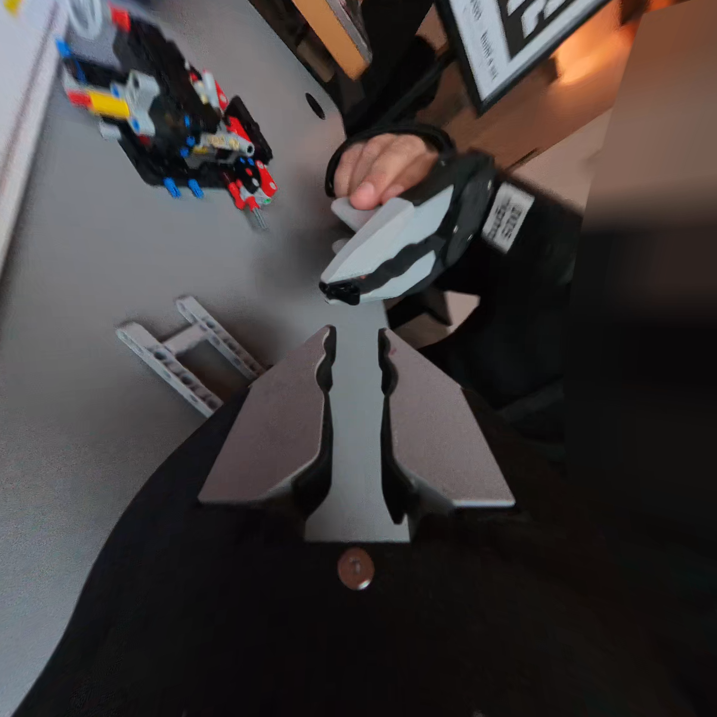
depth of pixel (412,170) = 194 mm
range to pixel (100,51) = 178 mm
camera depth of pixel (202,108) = 159 mm
